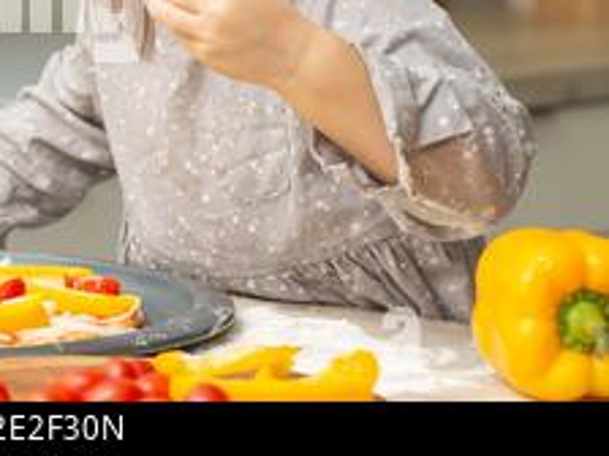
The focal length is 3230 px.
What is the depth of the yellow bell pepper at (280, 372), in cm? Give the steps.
Edges: (156, 370), (380, 370)
Physical size ≈ 8.9 cm
Size in the image = 380 - 156 = 224 px
Depth = focal length * physical size / size in the image = 3230 * 8.9 / 224 = 128.3 cm
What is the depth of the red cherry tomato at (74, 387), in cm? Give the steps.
Edges: (47, 392), (101, 379)
Physical size ≈ 2.2 cm
Size in the image = sqrt((101 - 47)^2 + (392 - 379)^2) = 56 px
Depth = focal length * physical size / size in the image = 3230 * 2.2 / 56 = 126.9 cm
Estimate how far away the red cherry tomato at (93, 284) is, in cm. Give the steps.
Edges: (66, 280), (121, 287)
Physical size ≈ 2.6 cm
Size in the image = sqrt((121 - 66)^2 + (287 - 280)^2) = 55 px
Depth = focal length * physical size / size in the image = 3230 * 2.6 / 55 = 152.7 cm
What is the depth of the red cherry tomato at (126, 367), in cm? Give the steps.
Edges: (105, 368), (154, 368)
Physical size ≈ 2.0 cm
Size in the image = 154 - 105 = 49 px
Depth = focal length * physical size / size in the image = 3230 * 2.0 / 49 = 131.8 cm
